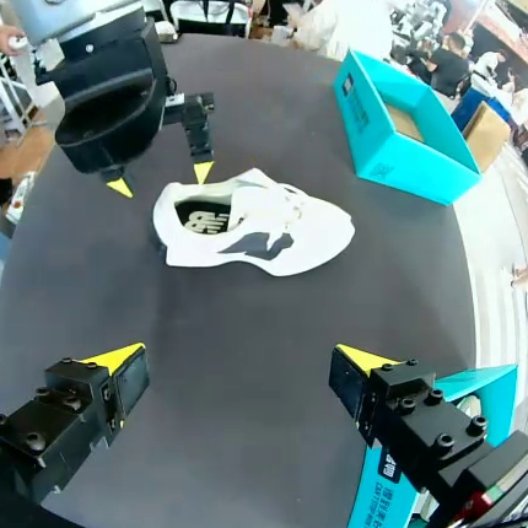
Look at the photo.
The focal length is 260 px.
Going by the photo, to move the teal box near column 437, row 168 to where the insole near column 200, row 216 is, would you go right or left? left
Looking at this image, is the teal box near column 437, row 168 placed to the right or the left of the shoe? right
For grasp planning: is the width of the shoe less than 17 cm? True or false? true
